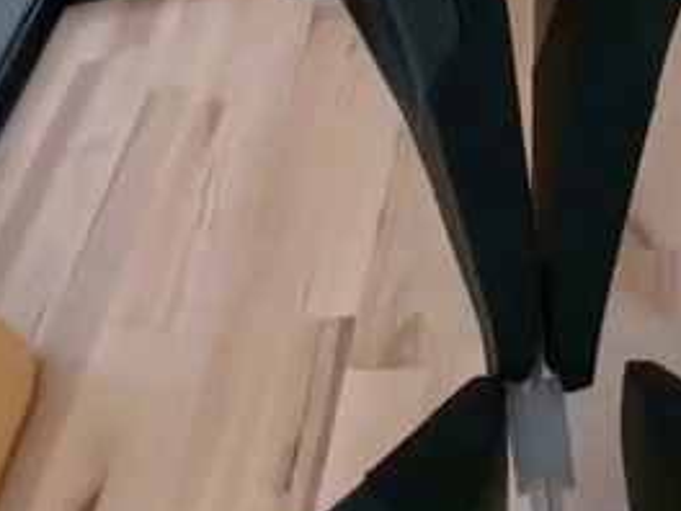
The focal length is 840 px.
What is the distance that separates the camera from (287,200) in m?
0.530

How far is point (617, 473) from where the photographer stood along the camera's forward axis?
0.344 metres

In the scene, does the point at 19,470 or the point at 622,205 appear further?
the point at 19,470

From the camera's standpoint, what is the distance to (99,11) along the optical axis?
0.760 meters

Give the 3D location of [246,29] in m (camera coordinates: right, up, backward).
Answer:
(-0.067, 0.169, -0.649)

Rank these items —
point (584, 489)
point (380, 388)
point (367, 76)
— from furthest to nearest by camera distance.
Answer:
point (367, 76) > point (380, 388) > point (584, 489)

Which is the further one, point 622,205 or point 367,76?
point 367,76

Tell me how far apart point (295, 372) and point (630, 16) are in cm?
37.7

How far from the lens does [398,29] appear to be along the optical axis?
0.324 ft

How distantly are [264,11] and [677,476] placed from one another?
2.017 feet

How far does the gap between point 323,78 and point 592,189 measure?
1.631 ft

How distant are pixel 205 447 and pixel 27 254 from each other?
238mm

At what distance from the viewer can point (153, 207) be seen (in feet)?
1.918

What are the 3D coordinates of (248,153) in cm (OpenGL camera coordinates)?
(-5.7, 6.7, -57.1)

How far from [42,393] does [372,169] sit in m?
0.240

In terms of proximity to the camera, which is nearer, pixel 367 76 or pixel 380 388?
pixel 380 388

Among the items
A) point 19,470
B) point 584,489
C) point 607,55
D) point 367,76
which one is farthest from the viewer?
point 367,76

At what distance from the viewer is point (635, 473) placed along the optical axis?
9.5 cm

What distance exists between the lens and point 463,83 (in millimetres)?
96

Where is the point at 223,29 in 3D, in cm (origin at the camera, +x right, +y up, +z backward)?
(-8.6, 17.1, -66.1)

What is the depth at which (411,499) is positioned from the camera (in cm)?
6.9

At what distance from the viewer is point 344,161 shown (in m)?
0.525

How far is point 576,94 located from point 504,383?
35mm
